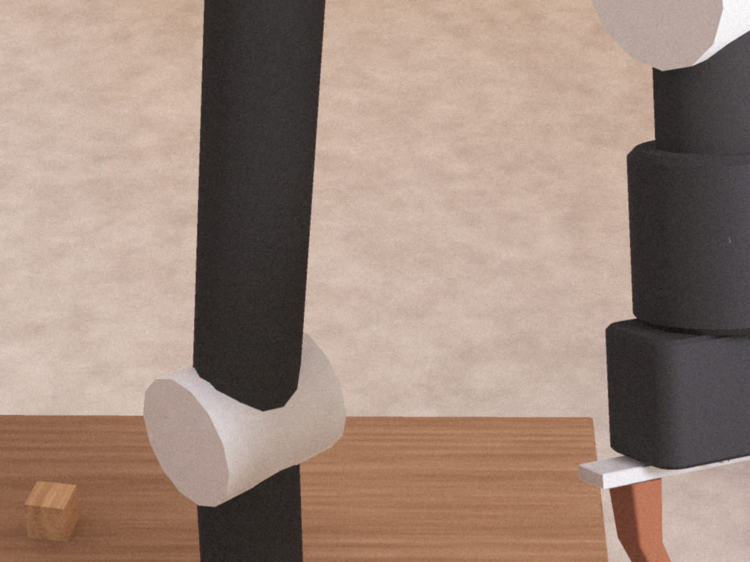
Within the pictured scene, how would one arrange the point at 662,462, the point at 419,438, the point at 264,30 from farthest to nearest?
the point at 419,438
the point at 264,30
the point at 662,462

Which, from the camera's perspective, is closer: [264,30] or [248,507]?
[264,30]

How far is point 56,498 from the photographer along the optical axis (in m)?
1.258

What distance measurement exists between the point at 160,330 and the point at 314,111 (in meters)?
2.012

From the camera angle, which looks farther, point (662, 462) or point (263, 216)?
point (263, 216)

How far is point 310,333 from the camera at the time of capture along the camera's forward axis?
2954 mm

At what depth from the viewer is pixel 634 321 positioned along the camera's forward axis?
0.843m

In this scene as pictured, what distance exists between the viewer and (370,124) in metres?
3.469

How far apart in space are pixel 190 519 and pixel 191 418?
0.237m

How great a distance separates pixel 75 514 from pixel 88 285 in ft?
5.942

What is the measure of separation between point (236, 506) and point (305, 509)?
0.204 meters

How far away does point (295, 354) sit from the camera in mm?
1050

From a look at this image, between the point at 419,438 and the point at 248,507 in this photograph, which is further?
the point at 419,438

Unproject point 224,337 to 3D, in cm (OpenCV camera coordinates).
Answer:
(-6.9, 2.6, 103.0)

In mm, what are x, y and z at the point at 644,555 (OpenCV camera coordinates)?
(100, 102, 830)

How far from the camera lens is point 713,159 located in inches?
31.39

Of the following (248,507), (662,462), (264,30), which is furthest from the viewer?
(248,507)

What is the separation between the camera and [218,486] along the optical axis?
105.6 centimetres

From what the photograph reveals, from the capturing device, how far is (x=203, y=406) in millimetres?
1041

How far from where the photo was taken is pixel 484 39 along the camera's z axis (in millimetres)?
3731

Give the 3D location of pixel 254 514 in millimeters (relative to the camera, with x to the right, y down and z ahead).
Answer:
(-58, 114, 1087)

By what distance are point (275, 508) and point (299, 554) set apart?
1.77 inches

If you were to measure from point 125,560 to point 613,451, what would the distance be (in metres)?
1.533
